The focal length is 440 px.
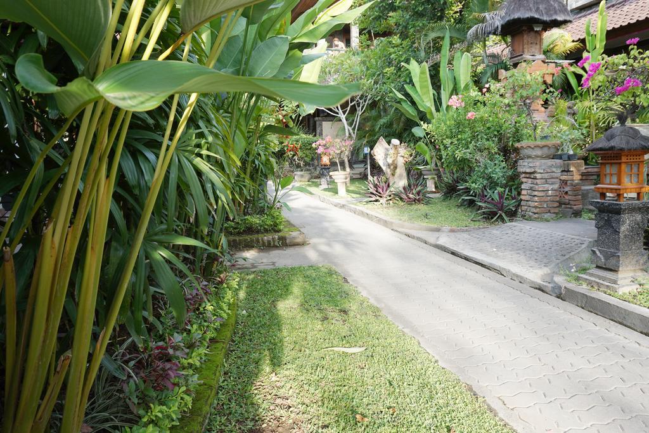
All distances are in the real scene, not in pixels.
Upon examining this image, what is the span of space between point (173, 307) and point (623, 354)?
10.7ft

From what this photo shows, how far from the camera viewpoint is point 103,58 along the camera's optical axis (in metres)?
1.00

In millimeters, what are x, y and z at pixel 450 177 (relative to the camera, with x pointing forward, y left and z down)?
(10047, -2887, -887)

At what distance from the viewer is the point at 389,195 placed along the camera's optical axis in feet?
33.8

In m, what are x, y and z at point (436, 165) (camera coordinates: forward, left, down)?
(11.52, -2.96, -1.33)

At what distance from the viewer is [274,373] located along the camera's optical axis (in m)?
2.84

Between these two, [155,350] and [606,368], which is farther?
[606,368]

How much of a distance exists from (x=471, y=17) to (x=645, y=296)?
33.0 ft

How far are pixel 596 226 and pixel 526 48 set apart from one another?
236 inches

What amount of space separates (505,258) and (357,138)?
12535 mm

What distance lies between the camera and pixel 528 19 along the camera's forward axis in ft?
28.0

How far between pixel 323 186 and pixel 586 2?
32.5ft

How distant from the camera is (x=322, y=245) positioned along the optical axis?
22.6 ft

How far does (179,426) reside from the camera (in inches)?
79.3

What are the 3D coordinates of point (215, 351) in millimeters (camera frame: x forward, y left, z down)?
(2848, 711, 878)

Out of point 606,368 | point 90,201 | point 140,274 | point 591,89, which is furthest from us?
point 591,89

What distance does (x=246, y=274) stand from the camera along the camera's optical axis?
5.12 m

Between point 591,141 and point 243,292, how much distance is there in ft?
24.8

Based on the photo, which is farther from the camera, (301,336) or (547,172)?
(547,172)

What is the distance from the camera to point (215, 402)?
2.45m

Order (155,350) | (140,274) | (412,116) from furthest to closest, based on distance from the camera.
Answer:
1. (412,116)
2. (155,350)
3. (140,274)

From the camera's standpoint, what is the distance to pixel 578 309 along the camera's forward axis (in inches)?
161

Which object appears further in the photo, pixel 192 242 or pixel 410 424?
pixel 410 424
